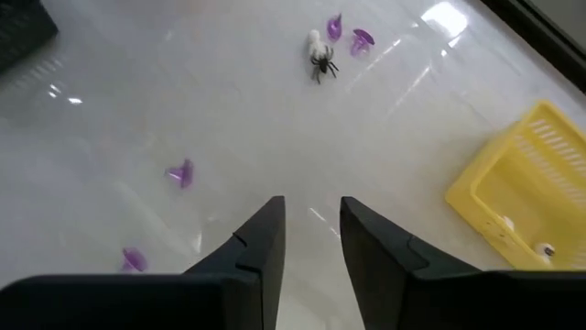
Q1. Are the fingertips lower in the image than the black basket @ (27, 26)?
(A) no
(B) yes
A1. (B)

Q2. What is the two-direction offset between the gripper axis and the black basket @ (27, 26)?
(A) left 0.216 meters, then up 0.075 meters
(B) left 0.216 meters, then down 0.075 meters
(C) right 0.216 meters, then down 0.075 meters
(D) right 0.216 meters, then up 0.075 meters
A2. (A)

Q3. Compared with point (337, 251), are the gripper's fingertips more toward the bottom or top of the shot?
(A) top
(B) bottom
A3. (A)

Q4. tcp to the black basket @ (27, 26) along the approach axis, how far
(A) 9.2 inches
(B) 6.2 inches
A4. (B)

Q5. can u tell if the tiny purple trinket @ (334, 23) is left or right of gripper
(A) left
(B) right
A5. (B)

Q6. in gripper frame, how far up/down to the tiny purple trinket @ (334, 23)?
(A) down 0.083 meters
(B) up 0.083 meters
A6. (B)

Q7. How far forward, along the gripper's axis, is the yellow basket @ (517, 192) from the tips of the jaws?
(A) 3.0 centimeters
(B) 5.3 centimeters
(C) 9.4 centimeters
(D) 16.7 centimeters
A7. (D)

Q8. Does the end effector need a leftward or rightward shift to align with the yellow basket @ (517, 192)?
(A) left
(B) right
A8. (B)

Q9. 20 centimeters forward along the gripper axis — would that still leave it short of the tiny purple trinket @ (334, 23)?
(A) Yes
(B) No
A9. (A)

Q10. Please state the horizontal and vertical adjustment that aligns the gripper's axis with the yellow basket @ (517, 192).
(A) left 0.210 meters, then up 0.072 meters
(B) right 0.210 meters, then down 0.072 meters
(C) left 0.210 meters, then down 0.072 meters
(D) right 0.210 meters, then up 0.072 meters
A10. (B)

